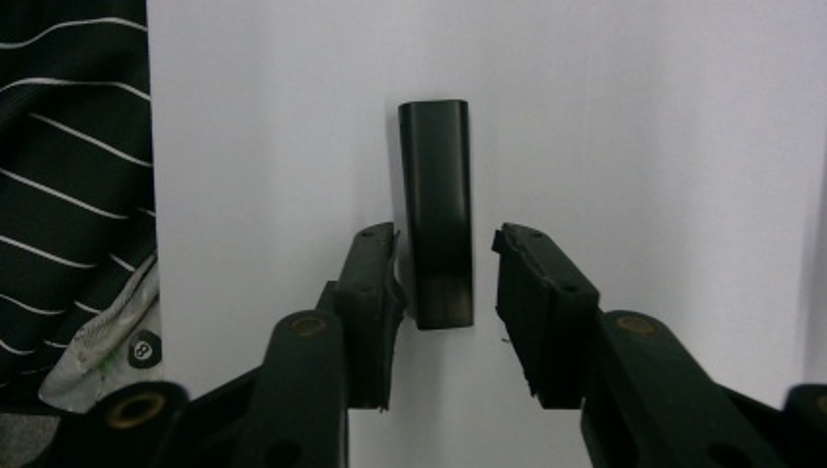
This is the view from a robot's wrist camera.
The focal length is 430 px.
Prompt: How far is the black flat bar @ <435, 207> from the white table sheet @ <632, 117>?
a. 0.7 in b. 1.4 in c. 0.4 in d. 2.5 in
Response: d

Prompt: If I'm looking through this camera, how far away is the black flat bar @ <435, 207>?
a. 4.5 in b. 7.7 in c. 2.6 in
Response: a

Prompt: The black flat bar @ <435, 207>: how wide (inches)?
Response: 0.9 in

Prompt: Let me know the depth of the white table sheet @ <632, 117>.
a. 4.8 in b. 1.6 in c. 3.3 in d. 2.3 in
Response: a

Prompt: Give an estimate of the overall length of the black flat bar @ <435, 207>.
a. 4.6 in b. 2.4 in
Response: b

